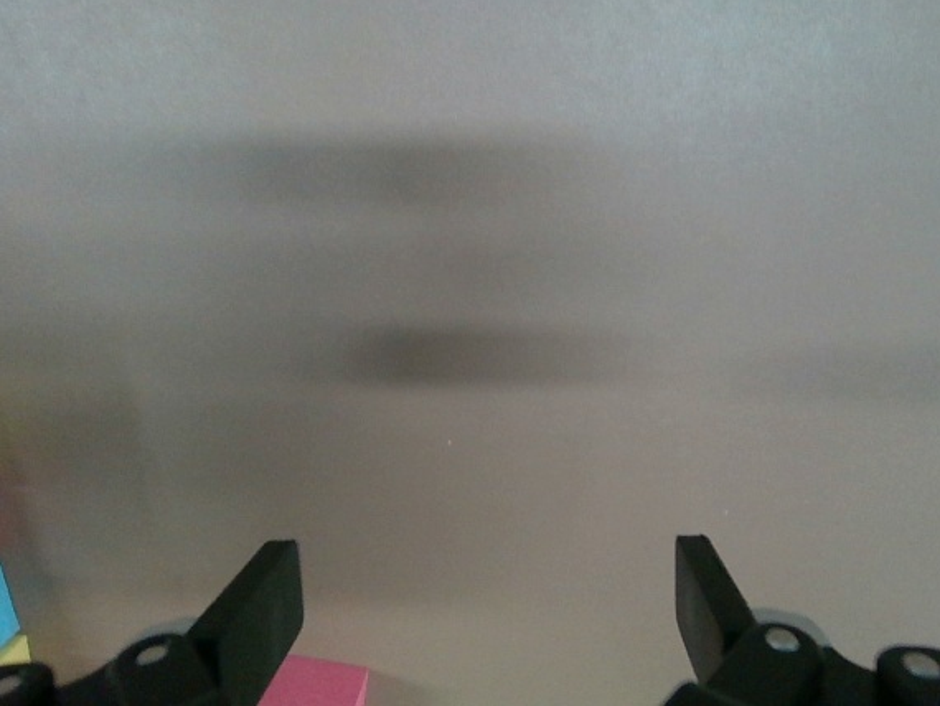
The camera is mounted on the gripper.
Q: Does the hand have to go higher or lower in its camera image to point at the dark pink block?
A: Move down in the image.
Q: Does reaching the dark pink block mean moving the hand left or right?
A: Left for the dark pink block.
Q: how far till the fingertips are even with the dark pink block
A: 0.215 meters.
